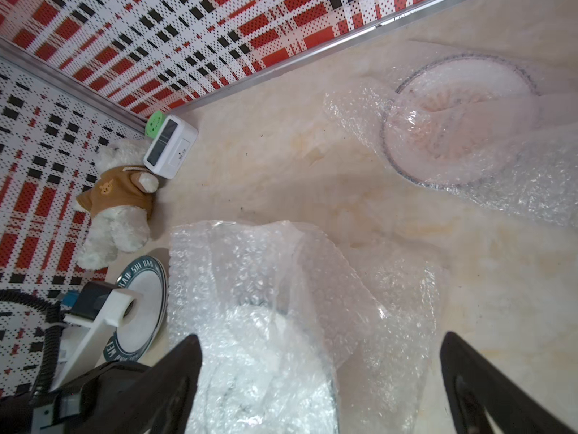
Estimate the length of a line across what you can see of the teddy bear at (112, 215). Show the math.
Actual size ≈ 30.5 cm
Edge pixels: (103, 267), (126, 139)
Size in pixels = √((126 - 103)² + (267 - 139)²) = 130 px
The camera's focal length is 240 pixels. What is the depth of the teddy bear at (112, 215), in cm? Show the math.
Depth = focal length · actual size / size in pixels = 240 · 30.5 / 130 = 56.3 cm
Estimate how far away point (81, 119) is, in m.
0.679
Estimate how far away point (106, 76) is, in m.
0.638
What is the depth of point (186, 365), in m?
0.087
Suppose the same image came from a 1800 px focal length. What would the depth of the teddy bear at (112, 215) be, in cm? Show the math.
Depth = focal length · actual size / size in pixels = 1800 · 30.5 / 130 = 422.3 cm
